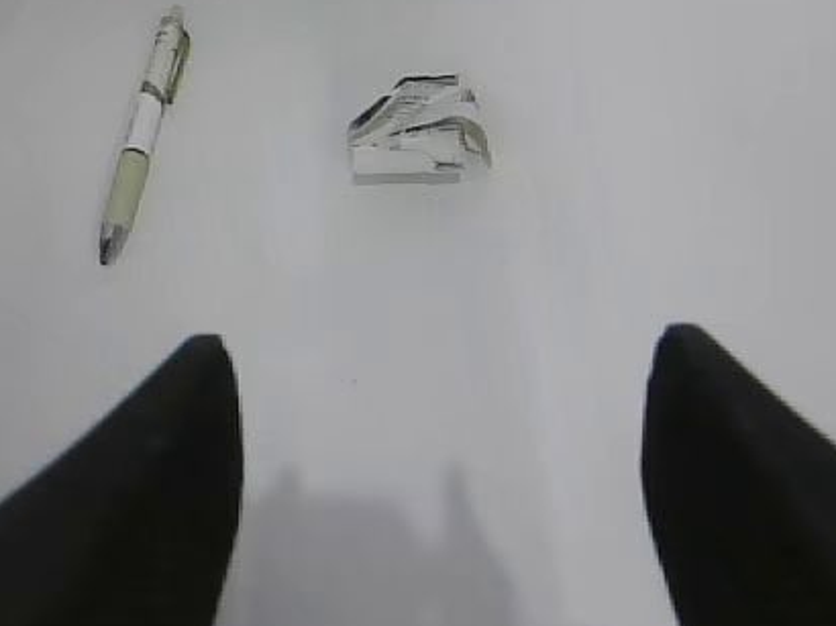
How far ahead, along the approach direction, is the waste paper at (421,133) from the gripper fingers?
Roughly 30.5 cm

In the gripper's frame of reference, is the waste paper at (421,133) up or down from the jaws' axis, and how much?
8.1 cm down

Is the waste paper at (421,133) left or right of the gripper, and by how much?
0.7 cm to the left

